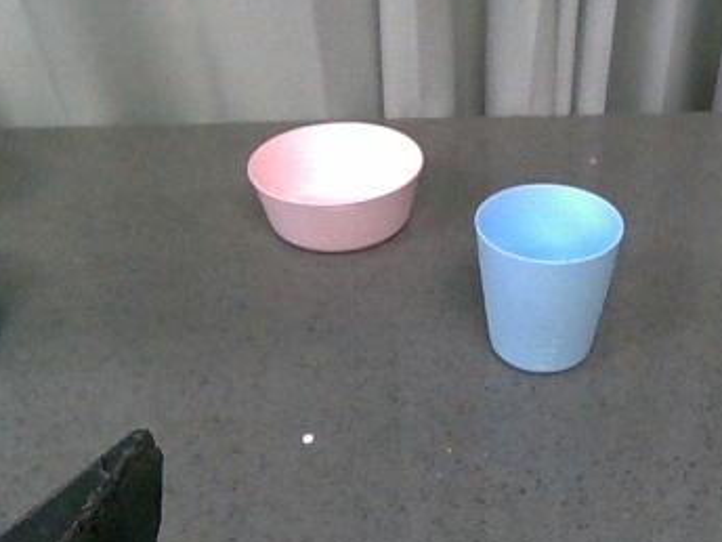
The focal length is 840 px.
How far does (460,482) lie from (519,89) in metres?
0.422

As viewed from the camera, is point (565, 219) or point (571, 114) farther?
point (571, 114)

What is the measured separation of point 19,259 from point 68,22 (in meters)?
0.243

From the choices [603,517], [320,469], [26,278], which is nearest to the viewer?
[603,517]

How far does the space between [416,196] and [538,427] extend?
0.824 feet

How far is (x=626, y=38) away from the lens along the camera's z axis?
0.705 m

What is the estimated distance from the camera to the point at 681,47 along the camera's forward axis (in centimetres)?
71.1

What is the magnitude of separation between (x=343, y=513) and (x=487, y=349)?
0.447ft

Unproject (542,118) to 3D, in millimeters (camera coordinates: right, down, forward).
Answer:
(164, -137, 738)

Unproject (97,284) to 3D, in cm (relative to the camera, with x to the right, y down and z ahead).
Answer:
(-16.7, 0.9, 55.2)

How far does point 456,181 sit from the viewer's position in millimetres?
644

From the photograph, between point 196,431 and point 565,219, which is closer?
point 196,431

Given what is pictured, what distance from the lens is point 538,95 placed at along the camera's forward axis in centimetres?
72.0

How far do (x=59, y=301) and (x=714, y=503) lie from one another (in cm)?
39.7

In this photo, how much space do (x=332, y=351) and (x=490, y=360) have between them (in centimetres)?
8.9

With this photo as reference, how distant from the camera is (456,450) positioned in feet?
1.345

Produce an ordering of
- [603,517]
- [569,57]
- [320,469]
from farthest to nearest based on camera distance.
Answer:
1. [569,57]
2. [320,469]
3. [603,517]

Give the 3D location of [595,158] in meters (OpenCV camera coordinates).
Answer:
(0.191, -0.091, 0.665)

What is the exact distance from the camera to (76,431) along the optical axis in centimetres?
43.9

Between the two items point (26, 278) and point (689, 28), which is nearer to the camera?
point (26, 278)

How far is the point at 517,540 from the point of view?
36.2 centimetres

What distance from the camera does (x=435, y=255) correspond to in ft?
1.827

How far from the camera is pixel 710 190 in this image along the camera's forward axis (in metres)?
0.612
